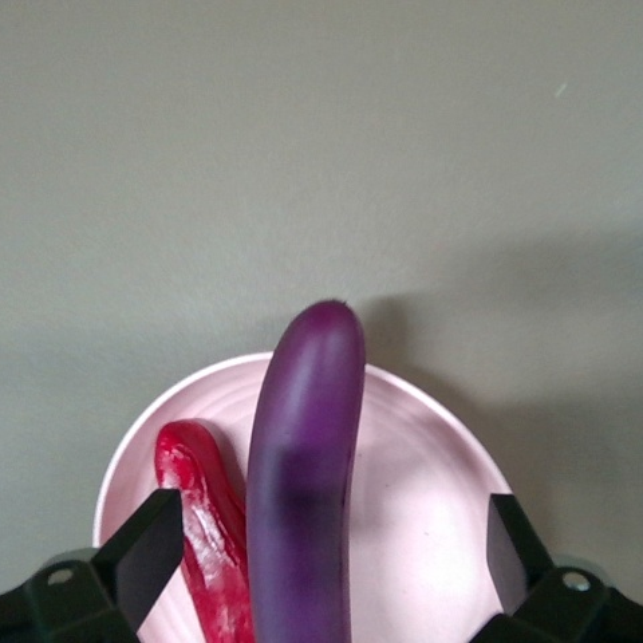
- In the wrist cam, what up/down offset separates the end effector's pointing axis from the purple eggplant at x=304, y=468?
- up by 16mm
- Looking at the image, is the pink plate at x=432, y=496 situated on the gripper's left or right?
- right
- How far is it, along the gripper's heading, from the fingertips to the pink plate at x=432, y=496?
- 65mm
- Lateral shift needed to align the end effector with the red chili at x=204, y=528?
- left by 60mm
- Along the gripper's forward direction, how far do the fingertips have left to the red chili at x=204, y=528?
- 54mm
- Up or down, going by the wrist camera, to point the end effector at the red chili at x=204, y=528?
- down
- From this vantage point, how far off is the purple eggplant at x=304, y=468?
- 170mm
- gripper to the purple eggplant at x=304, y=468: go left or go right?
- left
